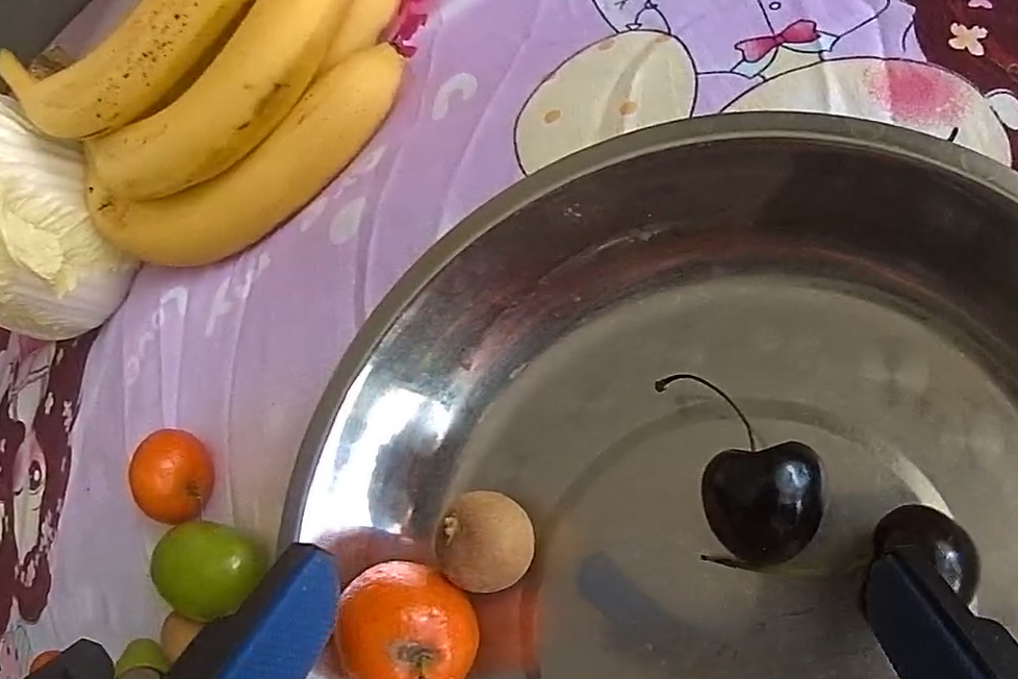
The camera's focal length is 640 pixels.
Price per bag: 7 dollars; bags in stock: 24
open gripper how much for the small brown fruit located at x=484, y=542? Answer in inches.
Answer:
roughly 1.0 inches
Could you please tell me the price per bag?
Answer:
7 dollars
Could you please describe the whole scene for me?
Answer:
A shiny metal bowl sits on a purple cloth with cartoon prints, holding two dark cherries, an orange citrus fruit and a small round brown fruit. Outside the bowl are a bunch of bananas, a pale leafy vegetable and several small orange and green fruits. The blue and black tips of a gripper reach in from the bottom of the view.
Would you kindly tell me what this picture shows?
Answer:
It shows a gripper reaching over a metal bowl with some fruit in it, with bananas and other produce on a patterned purple cloth beside it.
